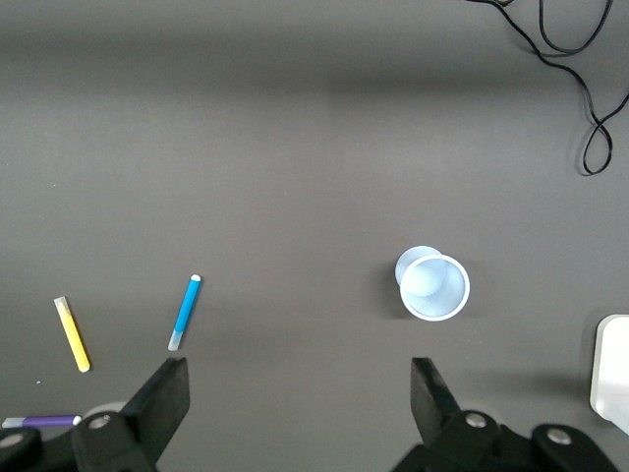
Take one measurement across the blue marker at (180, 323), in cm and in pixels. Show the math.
True size ≈ 13.8 cm
Edges: (172, 350), (197, 274)
Size in the image = √((197 - 172)² + (350 - 274)²) = 80 px
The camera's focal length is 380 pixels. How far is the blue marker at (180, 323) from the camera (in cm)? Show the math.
Depth = focal length · true size / size in the image = 380 · 13.8 / 80 = 65.5 cm
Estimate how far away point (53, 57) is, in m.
0.58
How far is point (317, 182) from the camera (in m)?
0.59
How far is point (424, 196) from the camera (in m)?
0.58
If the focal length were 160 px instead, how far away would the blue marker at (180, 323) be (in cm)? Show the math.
Depth = focal length · true size / size in the image = 160 · 13.8 / 80 = 27.6 cm
